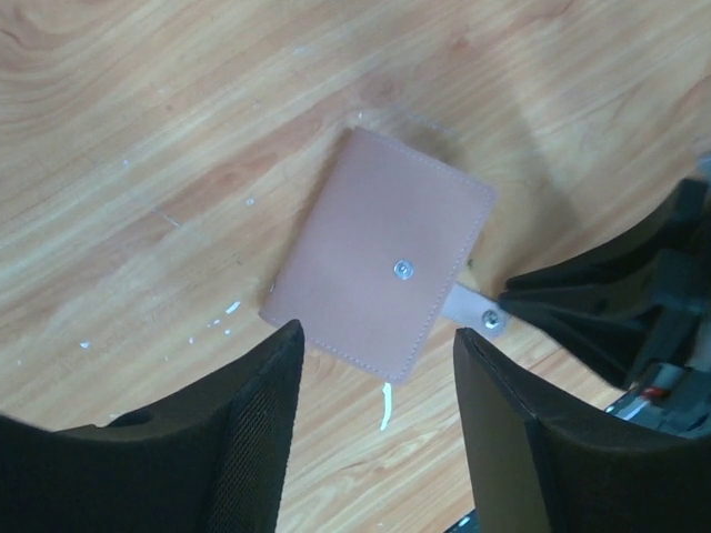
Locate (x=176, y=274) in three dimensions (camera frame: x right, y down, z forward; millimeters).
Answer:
(-87, 4, 237)

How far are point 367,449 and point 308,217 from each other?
0.147 meters

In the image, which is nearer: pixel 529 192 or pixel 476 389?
pixel 476 389

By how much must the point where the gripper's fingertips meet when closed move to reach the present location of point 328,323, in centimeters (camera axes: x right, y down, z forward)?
(-2.0, 0.7, 8.1)

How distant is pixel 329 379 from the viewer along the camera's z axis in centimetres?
27.0

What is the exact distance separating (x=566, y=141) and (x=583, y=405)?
0.740ft

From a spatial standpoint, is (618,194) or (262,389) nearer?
(262,389)

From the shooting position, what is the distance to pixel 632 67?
0.882 feet

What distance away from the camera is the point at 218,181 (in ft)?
0.759

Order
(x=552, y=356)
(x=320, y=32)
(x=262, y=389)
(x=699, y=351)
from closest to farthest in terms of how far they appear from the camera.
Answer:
(x=262, y=389)
(x=699, y=351)
(x=320, y=32)
(x=552, y=356)

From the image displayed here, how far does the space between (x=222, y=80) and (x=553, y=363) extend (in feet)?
0.838

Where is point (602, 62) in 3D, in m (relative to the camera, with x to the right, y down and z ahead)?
(0.140, -0.116, 0.264)

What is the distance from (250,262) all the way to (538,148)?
0.171m

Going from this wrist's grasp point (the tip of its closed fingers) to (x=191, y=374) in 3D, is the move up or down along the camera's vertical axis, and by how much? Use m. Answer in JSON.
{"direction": "down", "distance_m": 0.036}

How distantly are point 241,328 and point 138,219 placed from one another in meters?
0.072

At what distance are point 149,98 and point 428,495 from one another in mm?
278

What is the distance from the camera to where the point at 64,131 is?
0.212 metres

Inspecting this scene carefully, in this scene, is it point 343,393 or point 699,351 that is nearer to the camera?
point 699,351

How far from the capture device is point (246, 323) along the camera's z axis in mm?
251

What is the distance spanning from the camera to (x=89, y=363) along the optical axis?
0.237 meters

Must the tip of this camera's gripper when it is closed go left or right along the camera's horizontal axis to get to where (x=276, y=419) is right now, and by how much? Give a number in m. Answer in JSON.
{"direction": "left", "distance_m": 0.025}

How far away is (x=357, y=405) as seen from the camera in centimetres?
27.8

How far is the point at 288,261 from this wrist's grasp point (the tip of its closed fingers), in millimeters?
98

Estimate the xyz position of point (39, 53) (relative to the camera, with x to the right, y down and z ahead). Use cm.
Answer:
(-12.9, -8.7, 20.3)

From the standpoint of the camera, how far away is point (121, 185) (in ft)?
0.728

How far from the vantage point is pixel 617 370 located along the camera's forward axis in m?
0.236

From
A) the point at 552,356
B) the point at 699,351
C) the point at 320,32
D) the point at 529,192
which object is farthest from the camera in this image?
the point at 552,356
